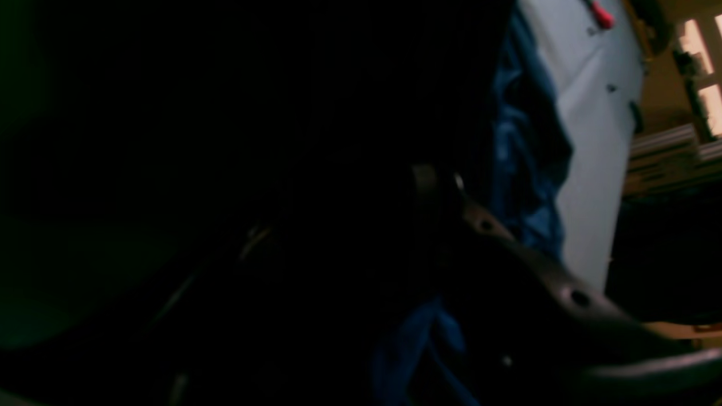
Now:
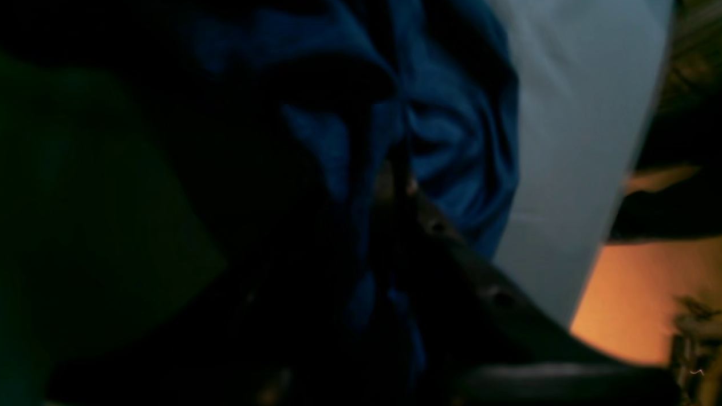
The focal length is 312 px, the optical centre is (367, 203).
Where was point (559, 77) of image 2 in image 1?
[573, 169]
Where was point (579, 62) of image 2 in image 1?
[583, 161]
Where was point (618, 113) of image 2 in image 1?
[605, 209]
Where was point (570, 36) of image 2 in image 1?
[578, 139]
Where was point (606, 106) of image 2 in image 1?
[599, 202]
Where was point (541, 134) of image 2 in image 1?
[565, 215]
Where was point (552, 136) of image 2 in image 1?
[571, 218]
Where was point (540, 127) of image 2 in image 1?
[564, 208]
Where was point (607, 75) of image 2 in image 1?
[598, 176]
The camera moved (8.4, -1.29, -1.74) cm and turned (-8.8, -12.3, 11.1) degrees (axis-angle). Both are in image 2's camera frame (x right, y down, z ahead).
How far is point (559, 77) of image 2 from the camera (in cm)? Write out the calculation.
In image 1: (573, 169)
Lens distortion: small
With the camera's turn undone = (573, 169) rotated by (8.8, 12.3, -11.1) degrees = (681, 51)
Shift in x = 681 − 559 = 122 px
Pixels from centre = 681 − 367 = 314 px
Depth = (focal length × move right − pixels from centre × move ahead) / shift = (312 × 8.4 − 314 × (-1.74)) / 122 = (2620.8 − (-546.36)) / 122 = 3167.16 / 122 = 26.0 cm
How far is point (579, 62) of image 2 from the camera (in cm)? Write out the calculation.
In image 1: (583, 161)
Lens distortion: small
With the camera's turn undone = (583, 161) rotated by (8.8, 12.3, -11.1) degrees = (695, 37)
Shift in x = 695 − 579 = 116 px
Pixels from centre = 695 − 367 = 328 px
Depth = (focal length × move right − pixels from centre × move ahead) / shift = (312 × 8.4 − 328 × (-1.74)) / 116 = (2620.8 − (-570.72)) / 116 = 3191.52 / 116 = 27.5 cm
